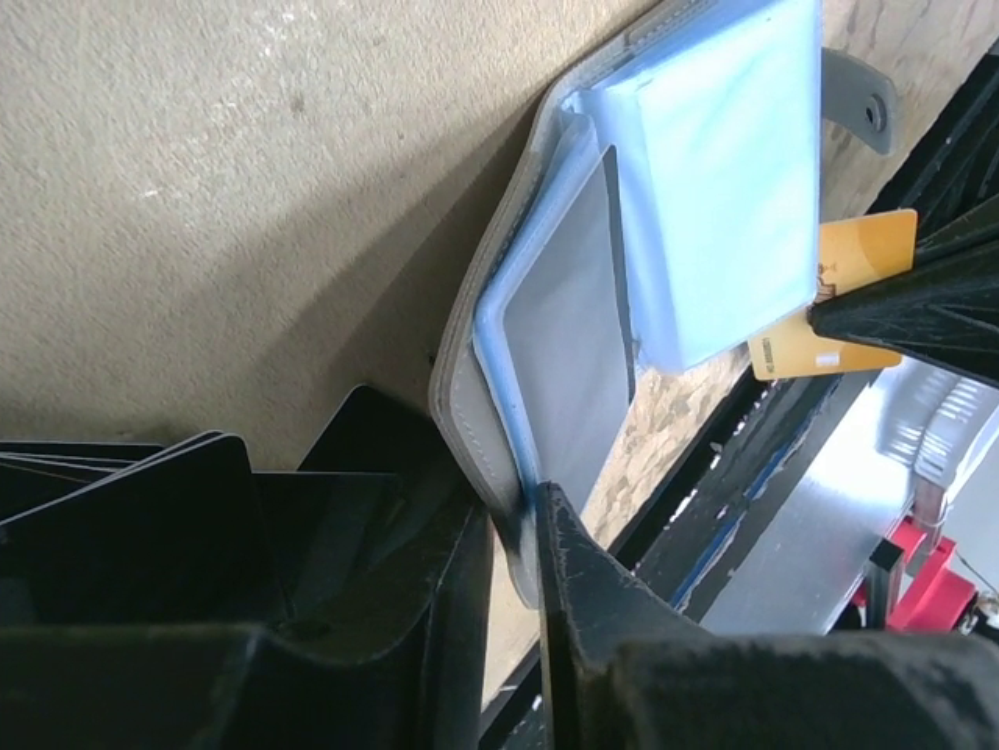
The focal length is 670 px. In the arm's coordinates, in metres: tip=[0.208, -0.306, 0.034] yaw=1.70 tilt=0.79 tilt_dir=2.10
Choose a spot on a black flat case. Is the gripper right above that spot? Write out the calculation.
Black flat case: pixel (80, 516)
Spot straight below the gripper: (441, 436)
Error right in the image ≈ -0.073 m
Error up in the image ≈ 0.030 m (as if seen from straight overhead; perspective puts the point's pixel below the landing spot)
Image right, in the arm's axes = (cos(yaw), sin(yaw)) = (cos(1.70), sin(1.70)) = (-0.129, 0.992)
Image up, in the arm's axes = (-sin(yaw), cos(yaw)) = (-0.992, -0.129)
Move = error right * image right + error up * image up = -0.073 * (-0.129, 0.992) + 0.030 * (-0.992, -0.129) = (-0.020, -0.076) m
Target = tip + move = (0.208, -0.306) + (-0.020, -0.076) = (0.188, -0.382) m
Distance to move = sqrt((-0.020)^2 + (-0.076)^2) = 0.079 m
Lined up (within 0.02 m)? 0.079 >= 0.02, so no
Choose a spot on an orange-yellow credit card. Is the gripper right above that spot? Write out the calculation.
Orange-yellow credit card: pixel (876, 246)
Spot straight below the gripper: (441, 436)
Error right in the image ≈ 0.138 m
Error up in the image ≈ 0.026 m
Image right, in the arm's axes = (cos(yaw), sin(yaw)) = (cos(1.70), sin(1.70)) = (-0.129, 0.992)
Image up, in the arm's axes = (-sin(yaw), cos(yaw)) = (-0.992, -0.129)
Move = error right * image right + error up * image up = 0.138 * (-0.129, 0.992) + 0.026 * (-0.992, -0.129) = (-0.044, 0.134) m
Target = tip + move = (0.208, -0.306) + (-0.044, 0.134) = (0.164, -0.172) m
Distance to move = sqrt((-0.044)^2 + 0.134^2) = 0.141 m
Lined up (within 0.02 m)? 0.141 >= 0.02, so no
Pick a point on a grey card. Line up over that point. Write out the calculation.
Grey card: pixel (579, 311)
Spot straight below the gripper: (441, 436)
Error right in the image ≈ 0.026 m
Error up in the image ≈ 0.032 m
Image right, in the arm's axes = (cos(yaw), sin(yaw)) = (cos(1.70), sin(1.70)) = (-0.129, 0.992)
Image up, in the arm's axes = (-sin(yaw), cos(yaw)) = (-0.992, -0.129)
Move = error right * image right + error up * image up = 0.026 * (-0.129, 0.992) + 0.032 * (-0.992, -0.129) = (-0.035, 0.022) m
Target = tip + move = (0.208, -0.306) + (-0.035, 0.022) = (0.173, -0.284) m
Distance to move = sqrt((-0.035)^2 + 0.022^2) = 0.041 m
Lined up to begin with (within 0.02 m)? 0.041 >= 0.02, so no
